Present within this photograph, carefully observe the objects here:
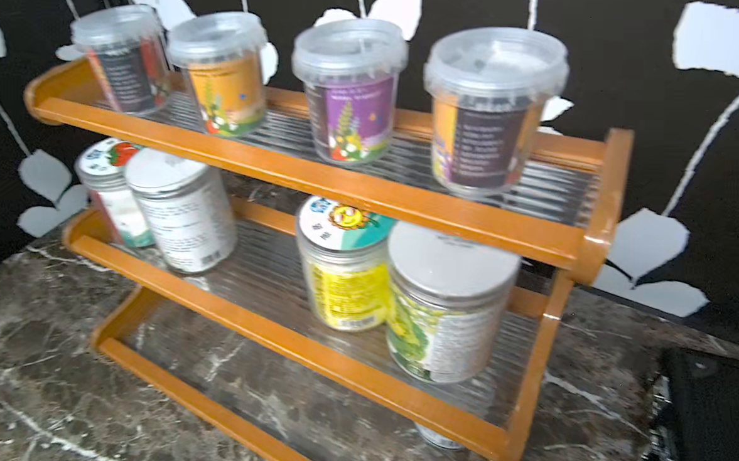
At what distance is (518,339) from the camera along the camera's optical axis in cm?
34.8

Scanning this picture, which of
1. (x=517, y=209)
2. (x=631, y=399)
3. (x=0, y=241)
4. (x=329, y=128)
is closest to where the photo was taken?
(x=517, y=209)

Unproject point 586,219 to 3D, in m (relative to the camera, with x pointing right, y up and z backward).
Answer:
(0.108, 0.004, -0.232)

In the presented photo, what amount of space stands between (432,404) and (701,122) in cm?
38.3

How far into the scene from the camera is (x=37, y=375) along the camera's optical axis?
494 mm

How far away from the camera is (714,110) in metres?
0.456

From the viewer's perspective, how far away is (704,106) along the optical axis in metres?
0.457

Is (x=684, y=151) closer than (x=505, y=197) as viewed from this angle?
No

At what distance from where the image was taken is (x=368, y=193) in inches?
10.26

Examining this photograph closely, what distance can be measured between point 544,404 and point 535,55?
14.41 inches

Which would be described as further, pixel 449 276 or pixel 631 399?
pixel 631 399

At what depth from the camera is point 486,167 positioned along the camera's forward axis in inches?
9.70

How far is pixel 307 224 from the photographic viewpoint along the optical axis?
0.324 meters

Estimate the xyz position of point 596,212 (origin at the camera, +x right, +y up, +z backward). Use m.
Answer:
(0.106, 0.007, -0.218)

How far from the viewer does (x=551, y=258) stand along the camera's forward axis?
8.84 inches

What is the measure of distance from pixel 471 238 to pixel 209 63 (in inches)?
7.90

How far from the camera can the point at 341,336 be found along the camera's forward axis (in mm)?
352

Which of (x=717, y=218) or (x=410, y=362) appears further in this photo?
(x=717, y=218)

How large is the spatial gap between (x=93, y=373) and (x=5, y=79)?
498 mm

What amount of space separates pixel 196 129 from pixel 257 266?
14.0 centimetres

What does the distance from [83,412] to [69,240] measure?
0.649 ft

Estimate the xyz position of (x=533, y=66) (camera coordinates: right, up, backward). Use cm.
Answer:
(7.8, 7.4, -22.7)

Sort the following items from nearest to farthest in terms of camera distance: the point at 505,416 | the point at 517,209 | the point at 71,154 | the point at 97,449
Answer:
the point at 517,209 → the point at 505,416 → the point at 97,449 → the point at 71,154
